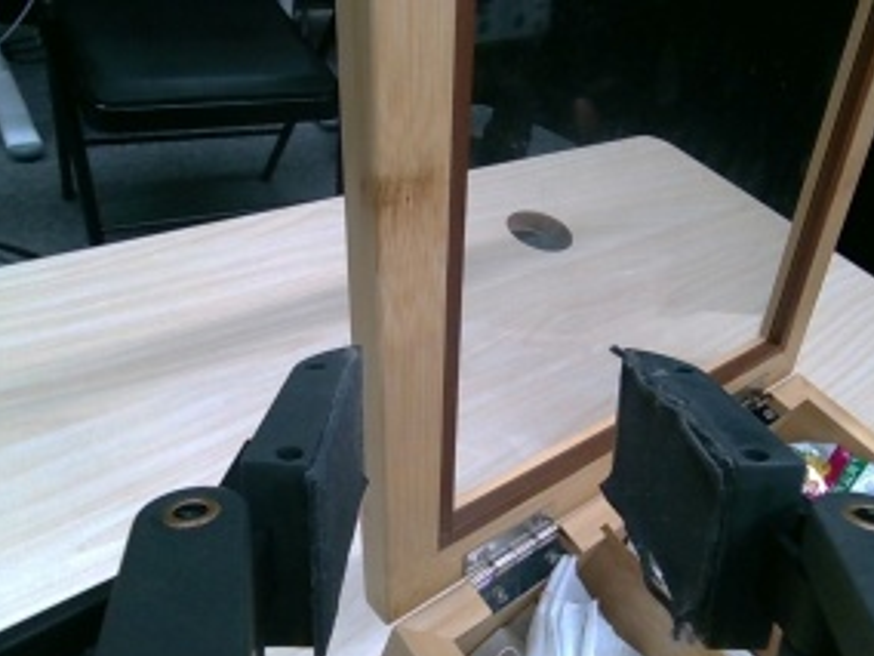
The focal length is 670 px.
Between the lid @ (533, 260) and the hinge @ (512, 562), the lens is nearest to the lid.
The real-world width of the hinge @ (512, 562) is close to 2 cm.
